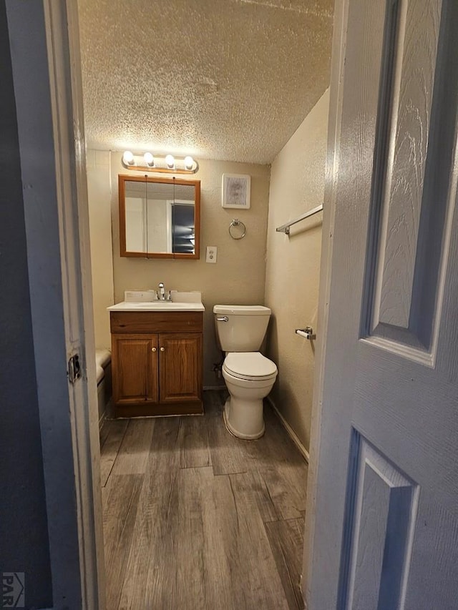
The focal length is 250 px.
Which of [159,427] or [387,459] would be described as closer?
[387,459]

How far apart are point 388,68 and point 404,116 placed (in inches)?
4.4

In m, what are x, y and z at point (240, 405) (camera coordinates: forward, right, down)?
(1.69, 0.08, 0.69)

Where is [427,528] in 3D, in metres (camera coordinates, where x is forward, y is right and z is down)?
(0.34, 0.27, 0.30)

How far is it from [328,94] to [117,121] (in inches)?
51.5

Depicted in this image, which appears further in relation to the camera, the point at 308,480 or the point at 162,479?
the point at 162,479

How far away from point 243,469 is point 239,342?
2.93 ft

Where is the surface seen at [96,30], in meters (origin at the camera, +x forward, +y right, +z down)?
(1.03, -0.55, -1.14)

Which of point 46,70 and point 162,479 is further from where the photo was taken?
point 162,479

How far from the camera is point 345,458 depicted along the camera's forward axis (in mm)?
515

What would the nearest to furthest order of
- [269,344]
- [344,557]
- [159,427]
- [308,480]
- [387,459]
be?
[387,459]
[344,557]
[308,480]
[159,427]
[269,344]

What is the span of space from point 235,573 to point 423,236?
4.09 ft

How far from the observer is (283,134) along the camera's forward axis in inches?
68.5

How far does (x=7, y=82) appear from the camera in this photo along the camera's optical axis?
0.47 m

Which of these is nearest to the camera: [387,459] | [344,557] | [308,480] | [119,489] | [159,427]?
[387,459]

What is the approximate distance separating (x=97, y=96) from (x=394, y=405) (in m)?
1.94

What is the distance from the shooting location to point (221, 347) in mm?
2078

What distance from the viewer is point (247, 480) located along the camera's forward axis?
132 centimetres

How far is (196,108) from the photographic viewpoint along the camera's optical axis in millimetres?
1478

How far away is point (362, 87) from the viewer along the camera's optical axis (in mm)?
472

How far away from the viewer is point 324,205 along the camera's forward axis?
2.23ft

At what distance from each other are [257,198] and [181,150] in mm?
754

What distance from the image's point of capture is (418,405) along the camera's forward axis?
0.35 m
